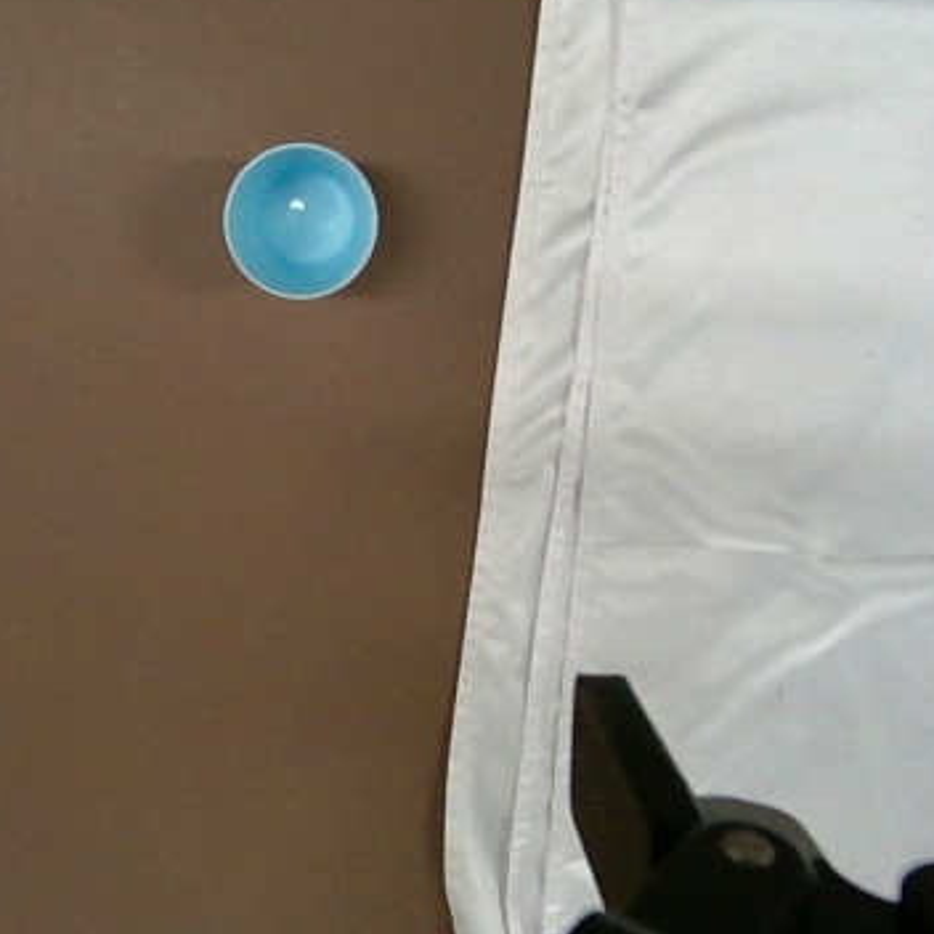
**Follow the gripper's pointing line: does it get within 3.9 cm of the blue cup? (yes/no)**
No

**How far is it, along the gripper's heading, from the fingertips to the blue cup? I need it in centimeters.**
That'd be 43.3 cm.

